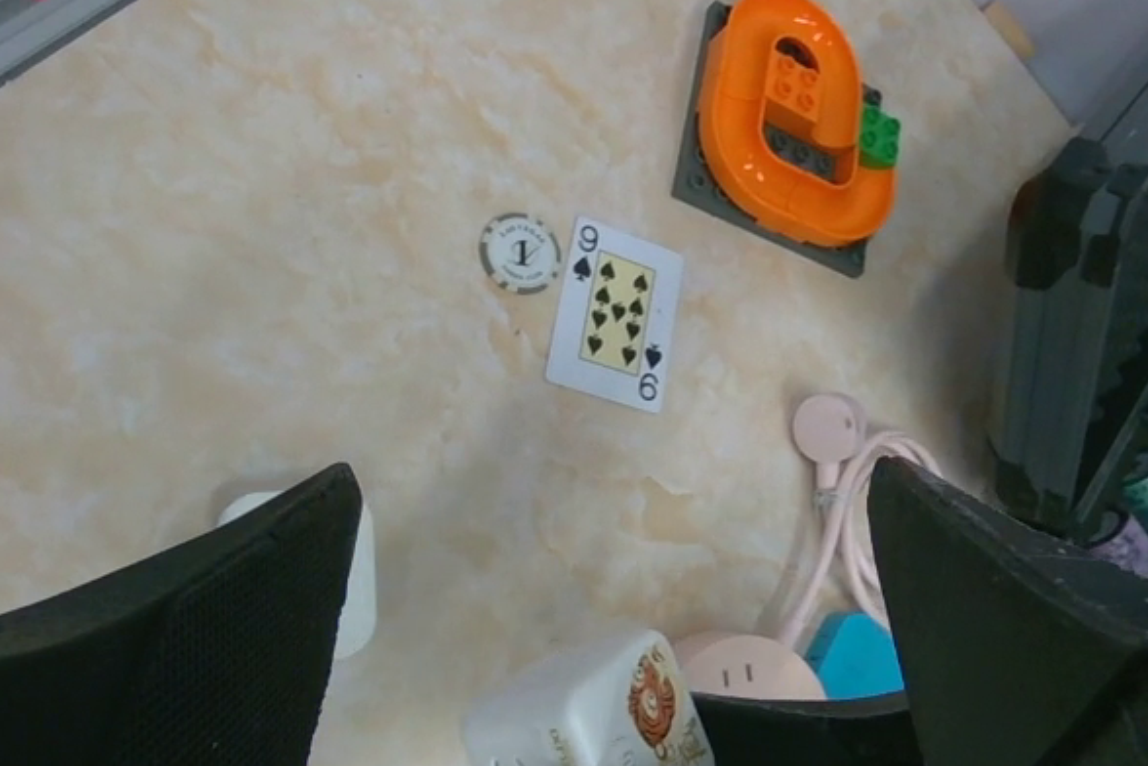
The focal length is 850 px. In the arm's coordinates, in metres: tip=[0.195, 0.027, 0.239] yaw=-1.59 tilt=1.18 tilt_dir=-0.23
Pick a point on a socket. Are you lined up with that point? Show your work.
Socket: at (588, 747)
Spot straight below the gripper: (359, 540)
Gap right in the picture ~ 0.048 m
Gap up in the picture ~ -0.065 m
Picture right, in the arm's axes = (cos(yaw), sin(yaw)) = (cos(-1.59), sin(-1.59)) = (-0.019, -1.000)
Picture up, in the arm's axes = (-sin(yaw), cos(yaw)) = (1.000, -0.019)
Move = gap right * picture right + gap up * picture up = 0.048 * (-0.019, -1.000) + (-0.065) * (1.000, -0.019) = (-0.066, -0.047) m
Goal = tip + move = (0.195, 0.027) + (-0.066, -0.047) = (0.129, -0.020) m
Length of the move = sqrt((-0.066)**2 + (-0.047)**2) = 0.081 m
Lined up (within 0.02 m)? 0.081 >= 0.02, so no
